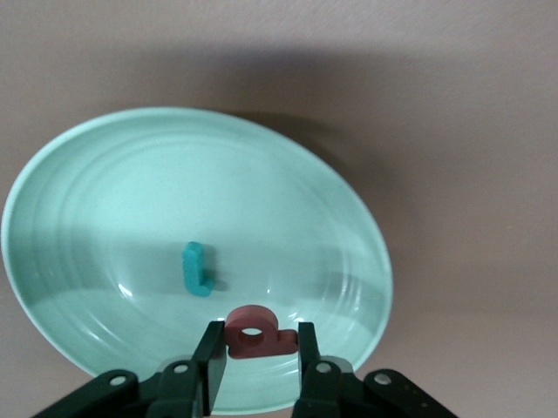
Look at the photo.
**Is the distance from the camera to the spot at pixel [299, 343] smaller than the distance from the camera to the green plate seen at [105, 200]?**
Yes.

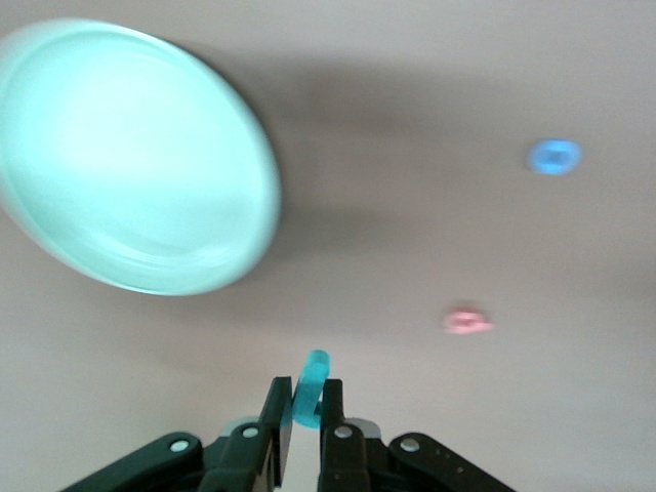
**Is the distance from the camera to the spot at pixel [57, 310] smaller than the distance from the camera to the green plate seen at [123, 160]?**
No.

